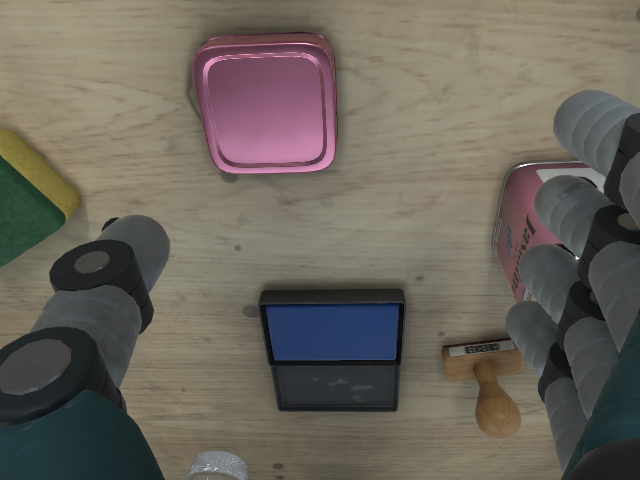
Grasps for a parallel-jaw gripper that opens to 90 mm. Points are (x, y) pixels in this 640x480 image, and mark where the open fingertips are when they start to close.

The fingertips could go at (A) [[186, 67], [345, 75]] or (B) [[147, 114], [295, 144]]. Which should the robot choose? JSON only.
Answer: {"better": "A", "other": "finger_hits_object"}

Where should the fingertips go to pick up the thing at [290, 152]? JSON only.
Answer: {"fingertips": [[194, 106], [347, 103]]}

